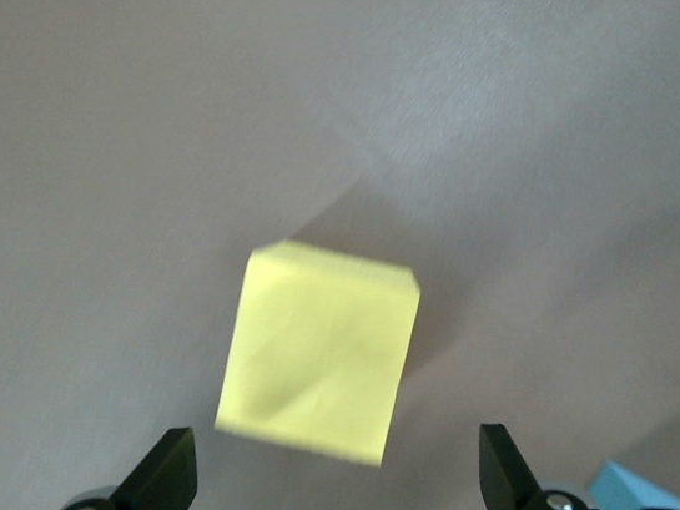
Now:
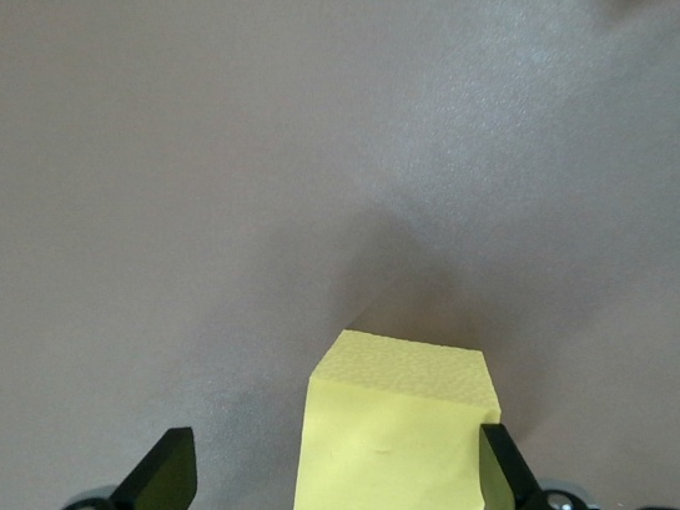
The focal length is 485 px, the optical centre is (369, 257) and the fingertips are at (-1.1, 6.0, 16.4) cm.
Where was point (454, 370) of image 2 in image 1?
[383, 271]
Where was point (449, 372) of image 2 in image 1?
[378, 271]
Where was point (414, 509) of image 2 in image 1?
[335, 384]
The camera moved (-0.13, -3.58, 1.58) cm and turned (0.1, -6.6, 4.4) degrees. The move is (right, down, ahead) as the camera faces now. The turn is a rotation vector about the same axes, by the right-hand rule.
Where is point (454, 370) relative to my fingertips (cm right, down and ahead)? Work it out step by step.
In image 1: (383, 271)
Lens distortion: small
Corrected for the turn = (383, 271) rotated by (-0.1, 6.6, -4.4) degrees = (440, 269)
Parallax in y = 269 − 370 = -101 px
Pixels from centre = 269 − 257 = 12 px
Depth = (focal length × move down − pixels from centre × move ahead) ÷ parallax = (485 × (-3.58) − 12 × 1.58) ÷ (-101) = (-1736.3 − 18.96) ÷ (-101) = -1755.26 ÷ (-101) = 17.4 cm
Right of the camera = (x − centre x) × depth ÷ focal length = (454 − 369) × 17.4 ÷ 485 = 3.0 cm
Down from the camera = (y − centre y) × depth ÷ focal length = (370 − 257) × 17.4 ÷ 485 = 4.1 cm
Offset = (right, down, depth) − fingertips = (3.0, 4.1, 17.4) − (-1.1, 6.0, 16.4) = (4.1, -1.9, 1.0) cm
Is that point where the fingertips would close? maybe
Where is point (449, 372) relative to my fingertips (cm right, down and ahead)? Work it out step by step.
In image 1: (378, 271)
Lens distortion: small
Corrected for the turn = (378, 271) rotated by (-0.1, 6.6, -4.4) degrees = (435, 269)
Parallax in y = 269 − 372 = -103 px
Pixels from centre = 269 − 257 = 12 px
Depth = (focal length × move down − pixels from centre × move ahead) ÷ parallax = (485 × (-3.58) − 12 × 1.58) ÷ (-103) = (-1736.3 − 18.96) ÷ (-103) = -1755.26 ÷ (-103) = 17.0 cm
Right of the camera = (x − centre x) × depth ÷ focal length = (449 − 369) × 17.0 ÷ 485 = 2.8 cm
Down from the camera = (y − centre y) × depth ÷ focal length = (372 − 257) × 17.0 ÷ 485 = 4.0 cm
Offset = (right, down, depth) − fingertips = (2.8, 4.0, 17.0) − (-1.1, 6.0, 16.4) = (3.9, -2.0, 0.6) cm
Is that point where the fingertips would close? maybe
